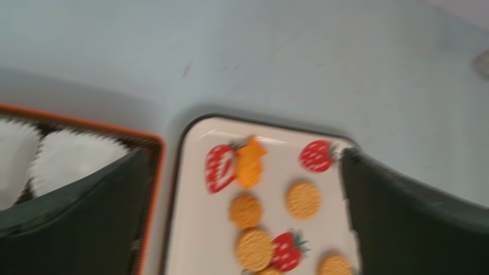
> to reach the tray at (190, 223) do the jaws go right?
No.
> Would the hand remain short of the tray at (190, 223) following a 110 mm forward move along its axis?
No.
